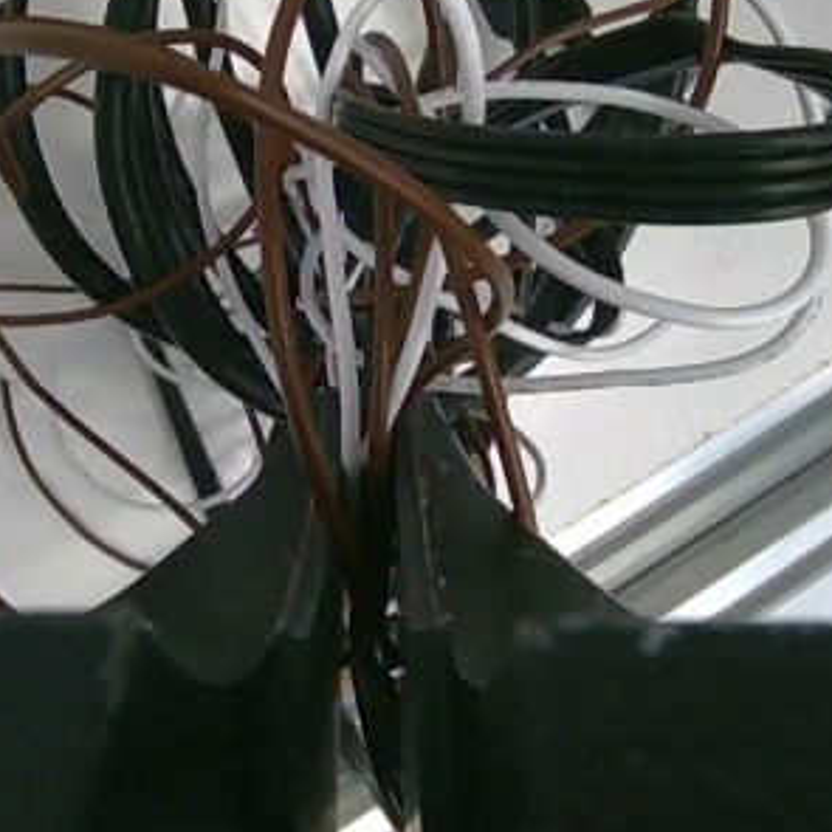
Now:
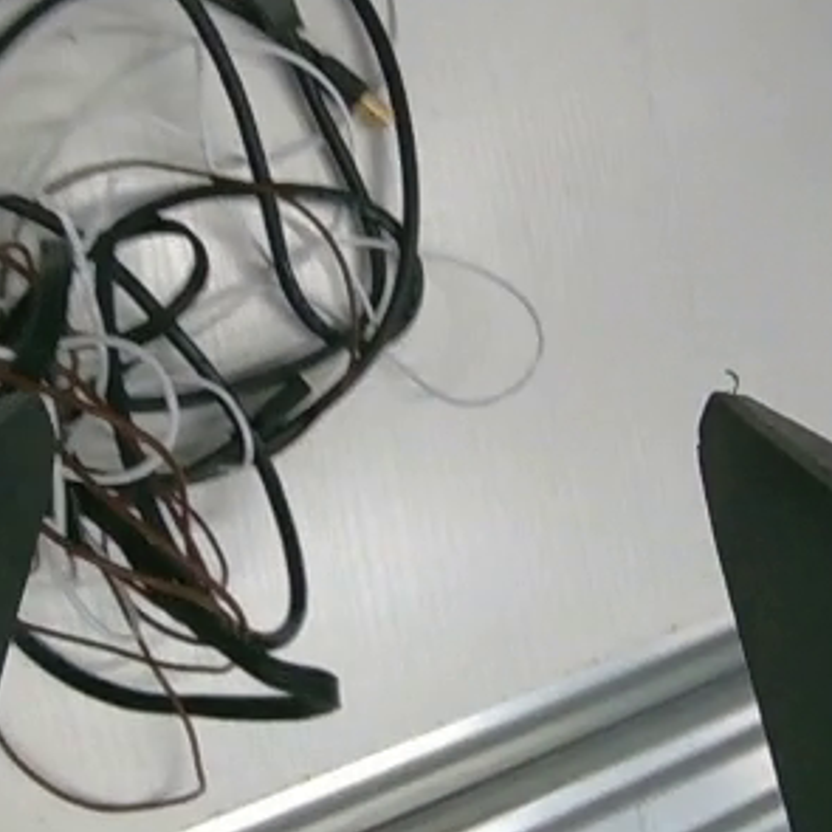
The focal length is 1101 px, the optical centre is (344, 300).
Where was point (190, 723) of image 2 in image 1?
hidden
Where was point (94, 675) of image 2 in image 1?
out of view
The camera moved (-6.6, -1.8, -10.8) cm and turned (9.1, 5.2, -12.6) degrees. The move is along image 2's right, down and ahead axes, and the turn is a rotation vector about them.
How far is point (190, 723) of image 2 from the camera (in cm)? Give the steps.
In image 1: hidden, so can't triangulate
Depth by eye ≈ 35.3 cm
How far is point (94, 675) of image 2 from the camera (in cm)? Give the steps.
In image 1: out of view, so can't triangulate
Depth by eye ≈ 34.2 cm
